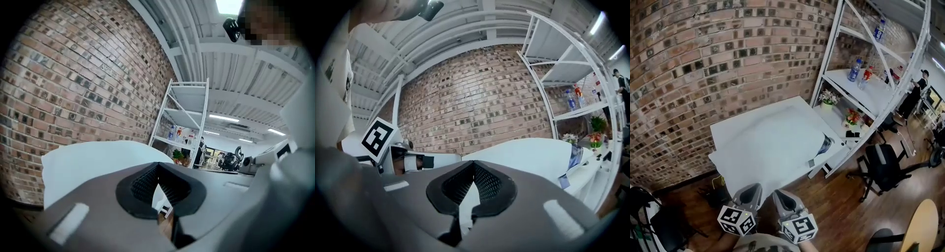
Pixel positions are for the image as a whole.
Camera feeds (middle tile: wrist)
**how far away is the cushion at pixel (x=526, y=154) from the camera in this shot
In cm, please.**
I'd say 20.5 cm.

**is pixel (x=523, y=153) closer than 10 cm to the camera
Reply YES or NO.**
NO

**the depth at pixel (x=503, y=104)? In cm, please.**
Roughly 73.6 cm.

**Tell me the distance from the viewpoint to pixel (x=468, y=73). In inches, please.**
Maybe 33.9 in.

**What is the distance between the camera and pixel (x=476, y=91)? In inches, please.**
Pixel (x=476, y=91) sits about 31.9 in away.

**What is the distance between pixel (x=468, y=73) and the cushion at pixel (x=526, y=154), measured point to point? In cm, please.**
103.3 cm or so.

